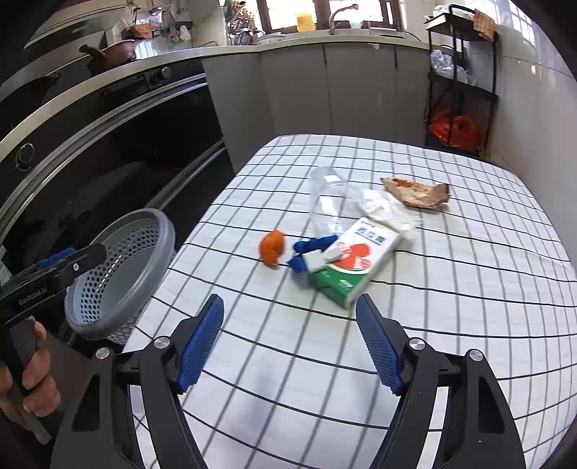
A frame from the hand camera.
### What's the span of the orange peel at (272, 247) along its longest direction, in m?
0.045

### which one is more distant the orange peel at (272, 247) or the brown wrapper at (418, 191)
brown wrapper

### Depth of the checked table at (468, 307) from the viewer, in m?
0.175

